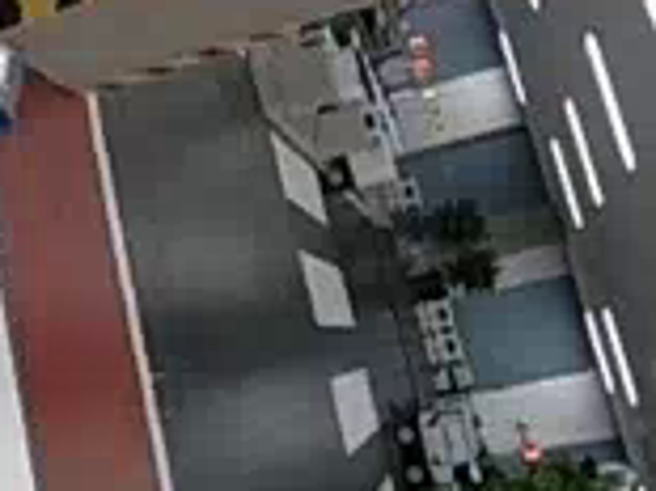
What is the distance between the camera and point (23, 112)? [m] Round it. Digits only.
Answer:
2.7
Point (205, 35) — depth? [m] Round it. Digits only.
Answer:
2.9
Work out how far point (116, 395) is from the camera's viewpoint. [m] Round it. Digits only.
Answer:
2.9
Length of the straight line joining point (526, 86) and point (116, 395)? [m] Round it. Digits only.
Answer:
7.5
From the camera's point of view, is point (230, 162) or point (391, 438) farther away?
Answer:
point (391, 438)
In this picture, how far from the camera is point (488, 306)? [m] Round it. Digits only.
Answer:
10.4
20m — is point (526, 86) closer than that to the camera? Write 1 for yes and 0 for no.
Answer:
1
